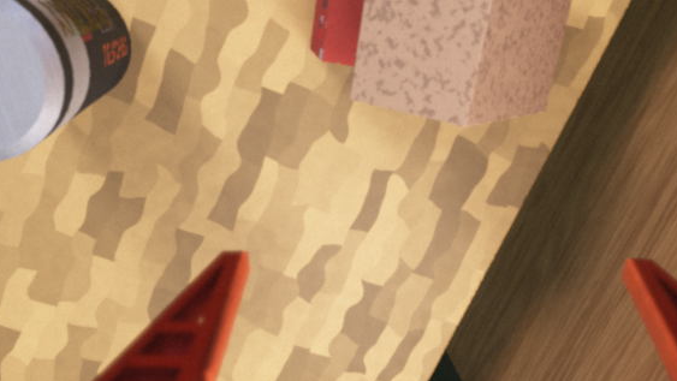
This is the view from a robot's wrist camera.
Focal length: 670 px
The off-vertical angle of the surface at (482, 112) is 38 degrees.
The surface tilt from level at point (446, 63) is 38 degrees.
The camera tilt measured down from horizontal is 72 degrees.
